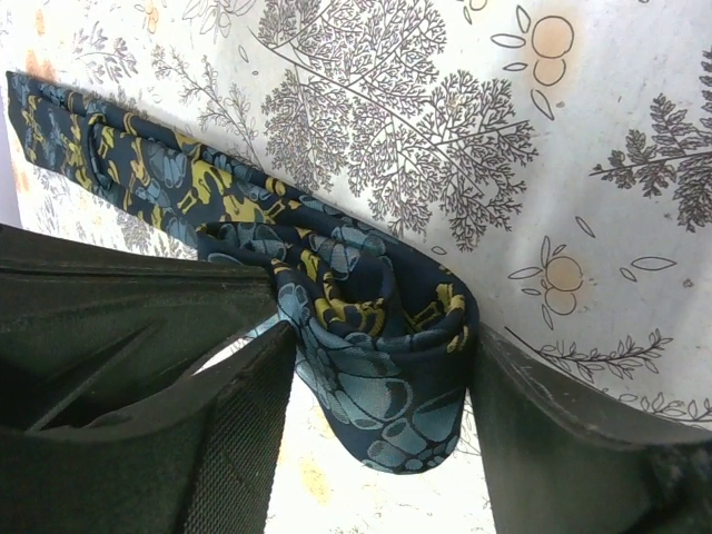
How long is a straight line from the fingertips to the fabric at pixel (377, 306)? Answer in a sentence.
The Euclidean distance from the gripper fingertips to the fabric at pixel (377, 306) is 12 millimetres.
